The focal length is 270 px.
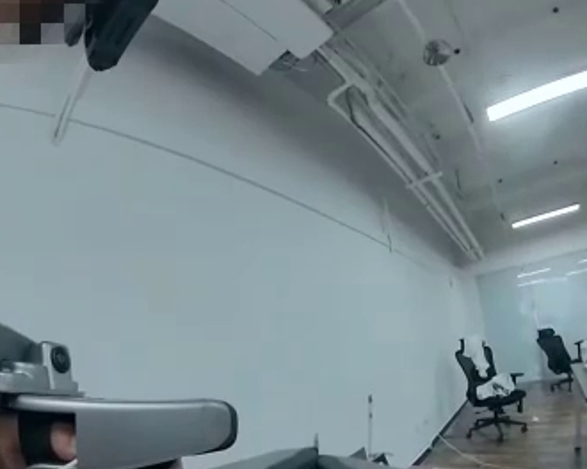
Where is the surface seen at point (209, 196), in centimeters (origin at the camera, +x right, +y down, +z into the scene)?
(-39.1, -18.6, 127.0)

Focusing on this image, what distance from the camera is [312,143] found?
2168 millimetres

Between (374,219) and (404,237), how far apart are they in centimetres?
70.3

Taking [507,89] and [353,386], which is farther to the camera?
[507,89]

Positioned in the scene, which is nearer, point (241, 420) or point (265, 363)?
point (241, 420)

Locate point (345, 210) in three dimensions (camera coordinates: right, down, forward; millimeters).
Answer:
(412, -198, 2150)

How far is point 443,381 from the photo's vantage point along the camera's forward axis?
2.57 metres

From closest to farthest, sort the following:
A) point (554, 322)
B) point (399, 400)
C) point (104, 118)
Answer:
1. point (104, 118)
2. point (399, 400)
3. point (554, 322)

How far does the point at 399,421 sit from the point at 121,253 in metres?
2.13

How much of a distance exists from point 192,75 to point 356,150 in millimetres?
1776

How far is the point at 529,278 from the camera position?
392.4cm

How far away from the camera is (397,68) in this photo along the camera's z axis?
2360mm

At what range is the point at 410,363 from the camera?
2.07 metres

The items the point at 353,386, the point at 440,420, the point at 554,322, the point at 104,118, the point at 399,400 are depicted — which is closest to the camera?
the point at 104,118

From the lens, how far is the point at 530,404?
7.557 ft

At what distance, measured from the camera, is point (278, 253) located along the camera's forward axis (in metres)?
1.44

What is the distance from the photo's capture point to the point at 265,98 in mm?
1951

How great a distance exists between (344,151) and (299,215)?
3.848 ft

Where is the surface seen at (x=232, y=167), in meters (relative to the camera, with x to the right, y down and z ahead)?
(-0.320, -0.356, 1.447)

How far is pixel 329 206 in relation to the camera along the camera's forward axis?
6.557 feet

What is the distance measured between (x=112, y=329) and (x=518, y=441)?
326.3 centimetres

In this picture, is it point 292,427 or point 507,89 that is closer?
point 292,427

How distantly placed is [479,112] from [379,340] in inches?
113.12
